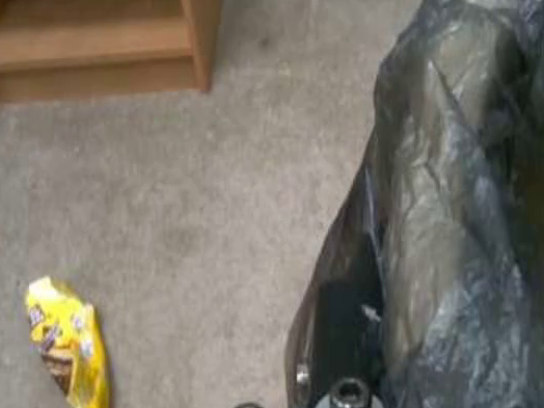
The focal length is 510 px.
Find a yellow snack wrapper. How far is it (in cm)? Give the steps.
Pixel: (63, 321)
Edge pixels: (47, 368), (105, 353)
Size in pixels = √((105 - 47)² + (368 - 353)²) = 60 px
Real size ≈ 7.2 cm
Distance from the camera = focal length · real size / size in pixels = 510 · 7.2 / 60 = 61.2 cm
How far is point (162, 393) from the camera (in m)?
0.593
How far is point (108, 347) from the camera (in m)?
0.629
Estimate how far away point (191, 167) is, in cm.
78.6
